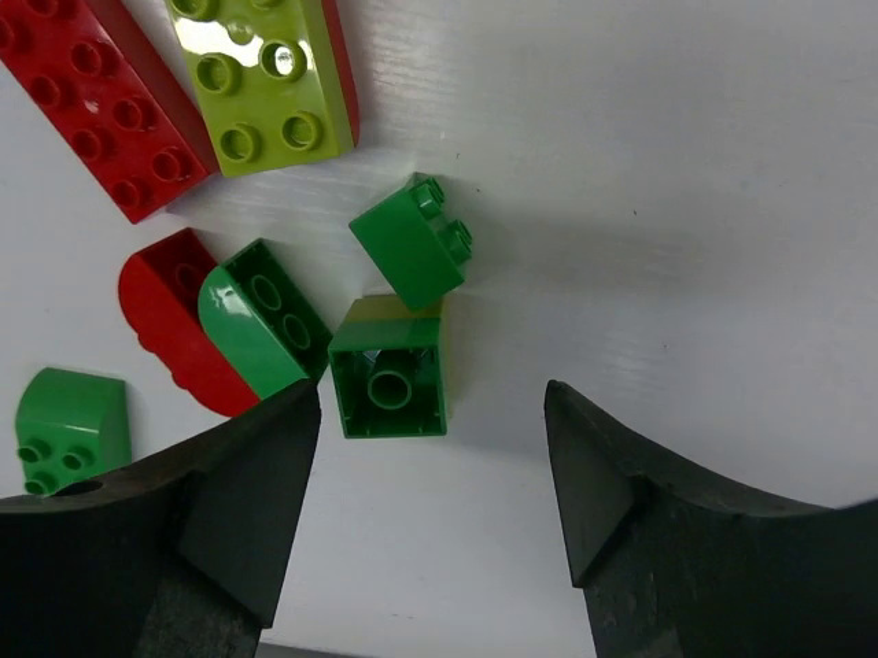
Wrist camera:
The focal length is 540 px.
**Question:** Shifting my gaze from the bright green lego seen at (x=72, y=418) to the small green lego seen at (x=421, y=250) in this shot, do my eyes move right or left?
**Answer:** right

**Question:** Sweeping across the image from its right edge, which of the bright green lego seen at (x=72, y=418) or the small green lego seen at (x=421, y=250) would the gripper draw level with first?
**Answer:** the small green lego

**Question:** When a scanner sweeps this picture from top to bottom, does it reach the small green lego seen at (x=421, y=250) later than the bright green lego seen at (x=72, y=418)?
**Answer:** no

